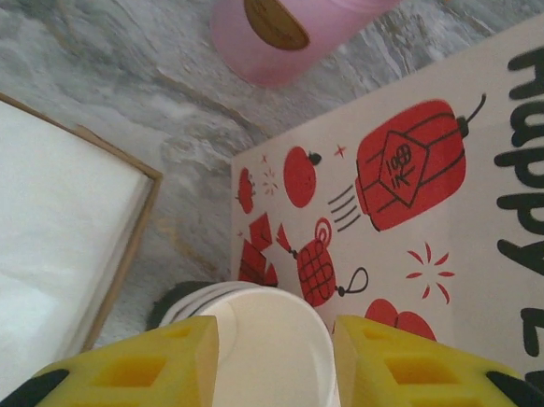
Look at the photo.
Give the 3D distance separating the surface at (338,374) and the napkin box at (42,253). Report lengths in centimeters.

21.8 centimeters

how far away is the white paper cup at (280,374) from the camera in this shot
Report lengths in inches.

8.6 inches

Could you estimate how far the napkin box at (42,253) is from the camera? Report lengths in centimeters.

23.3 centimeters

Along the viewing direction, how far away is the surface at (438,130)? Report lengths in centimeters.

13.2 centimeters

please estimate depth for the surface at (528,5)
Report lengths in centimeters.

55.6 centimeters

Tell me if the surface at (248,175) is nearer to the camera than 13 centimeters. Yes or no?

no

